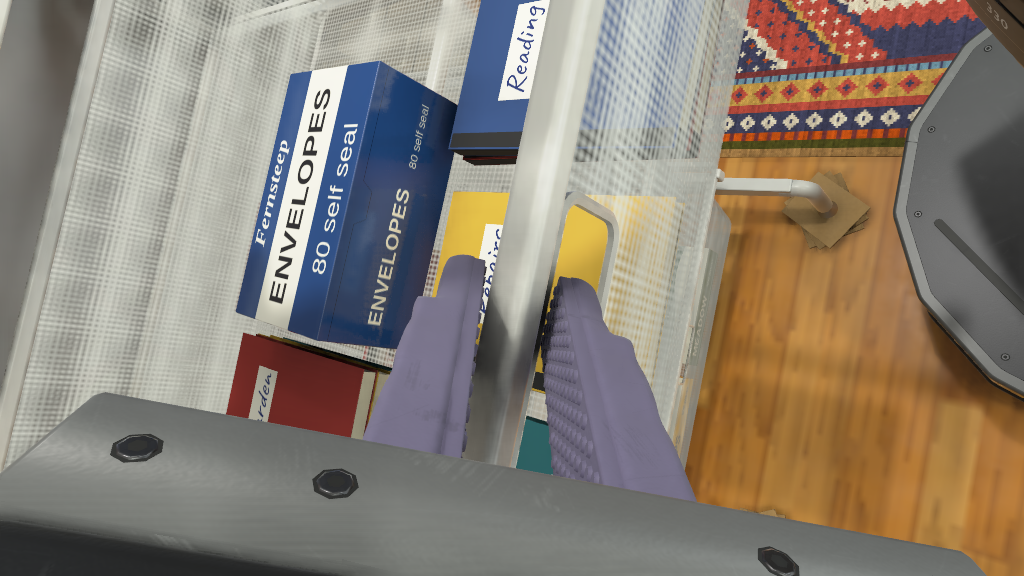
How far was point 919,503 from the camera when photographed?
0.934m

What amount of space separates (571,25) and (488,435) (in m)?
0.110

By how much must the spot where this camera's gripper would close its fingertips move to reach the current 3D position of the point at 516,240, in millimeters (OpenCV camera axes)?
(1, -17, -23)

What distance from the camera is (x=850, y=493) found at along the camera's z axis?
992 mm

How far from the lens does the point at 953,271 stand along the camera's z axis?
748 mm

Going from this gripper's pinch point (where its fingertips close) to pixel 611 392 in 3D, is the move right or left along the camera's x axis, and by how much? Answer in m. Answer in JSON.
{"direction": "right", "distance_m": 0.019}

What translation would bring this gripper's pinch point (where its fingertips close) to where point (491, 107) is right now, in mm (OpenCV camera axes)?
(-13, -114, 187)

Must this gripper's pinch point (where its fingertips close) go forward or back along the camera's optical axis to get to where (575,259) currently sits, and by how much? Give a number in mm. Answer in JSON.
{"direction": "forward", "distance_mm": 146}

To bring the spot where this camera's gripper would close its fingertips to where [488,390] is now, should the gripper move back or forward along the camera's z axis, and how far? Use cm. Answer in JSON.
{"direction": "back", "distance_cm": 2.5}

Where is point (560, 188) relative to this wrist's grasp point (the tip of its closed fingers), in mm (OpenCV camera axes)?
(12, -31, -21)

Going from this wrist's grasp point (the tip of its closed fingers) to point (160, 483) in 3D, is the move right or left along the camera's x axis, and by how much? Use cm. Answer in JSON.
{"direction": "left", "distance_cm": 3.5}

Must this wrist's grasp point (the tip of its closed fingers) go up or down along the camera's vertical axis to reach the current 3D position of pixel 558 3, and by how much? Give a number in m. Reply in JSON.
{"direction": "up", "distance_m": 0.082}

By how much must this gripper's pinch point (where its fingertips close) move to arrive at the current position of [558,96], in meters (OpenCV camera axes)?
(0.012, -0.055, -0.023)

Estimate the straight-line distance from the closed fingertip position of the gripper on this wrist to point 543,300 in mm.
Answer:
21

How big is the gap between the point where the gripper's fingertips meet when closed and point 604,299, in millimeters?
43

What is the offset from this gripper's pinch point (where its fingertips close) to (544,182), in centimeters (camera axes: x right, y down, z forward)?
(0.8, -3.2, -2.4)

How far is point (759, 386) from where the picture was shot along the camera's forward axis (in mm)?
1104

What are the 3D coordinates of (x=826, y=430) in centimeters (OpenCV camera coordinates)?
(52.5, 23.8, 102.7)
